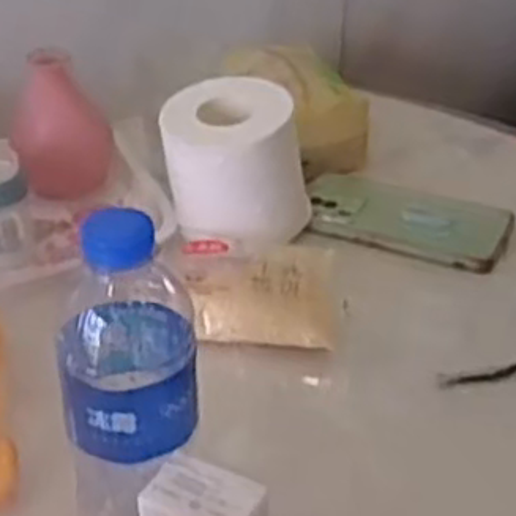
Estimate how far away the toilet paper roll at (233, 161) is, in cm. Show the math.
Endpoints: (244, 76), (244, 246)
Physical size: about 12.5 cm
Size in the image = 246 - 76 = 170 px
Focal length: about 1000 px
Distance = focal length * physical size / size in the image = 1000 * 12.5 / 170 = 73.5 cm
